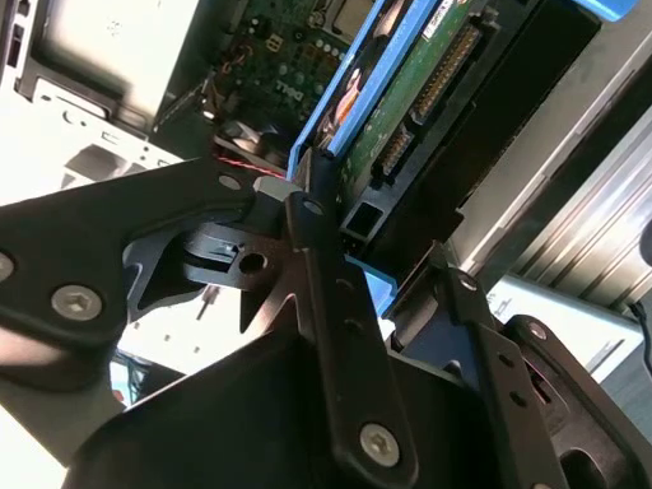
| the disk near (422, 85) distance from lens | 5.1 in |
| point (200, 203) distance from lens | 4.0 in |
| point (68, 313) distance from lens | 2.7 in |
